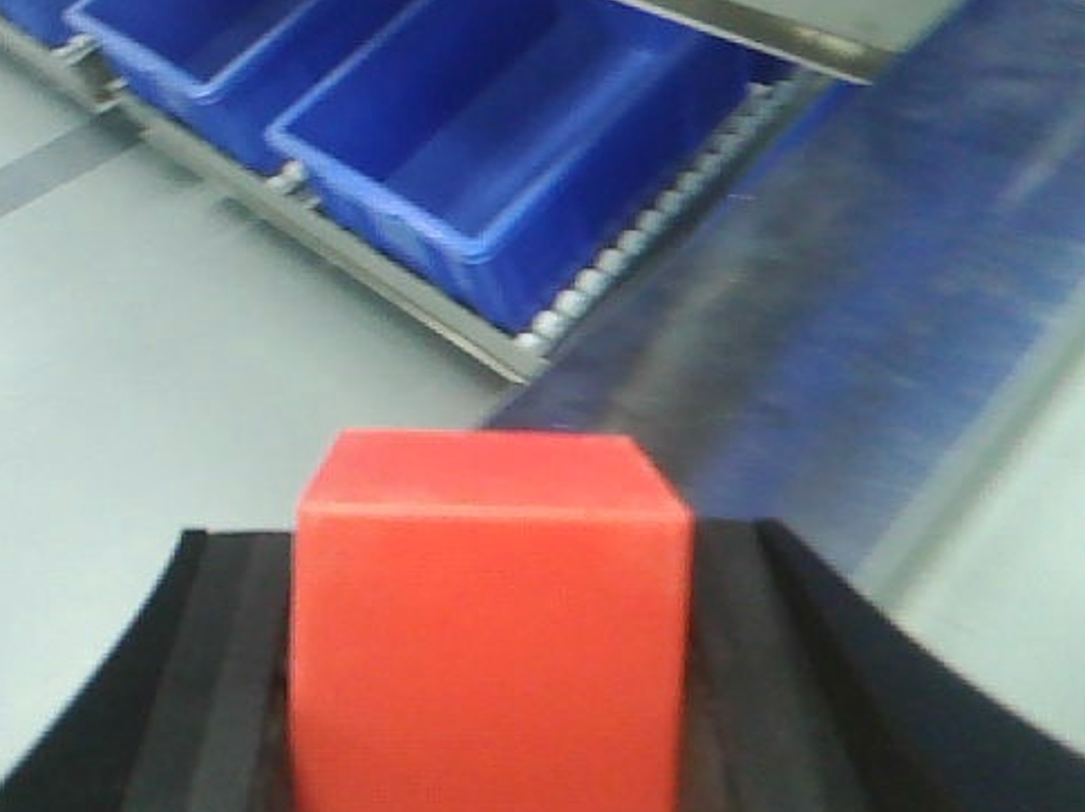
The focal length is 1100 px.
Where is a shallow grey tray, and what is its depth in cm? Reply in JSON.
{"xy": [1083, 473], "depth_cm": 37.1}
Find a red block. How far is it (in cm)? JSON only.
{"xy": [493, 663], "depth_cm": 9.6}
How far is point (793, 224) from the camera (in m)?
0.466
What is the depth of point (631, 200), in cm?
115.4
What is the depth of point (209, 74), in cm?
153.6
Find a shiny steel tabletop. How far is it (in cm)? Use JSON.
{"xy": [882, 291], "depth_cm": 42.4}
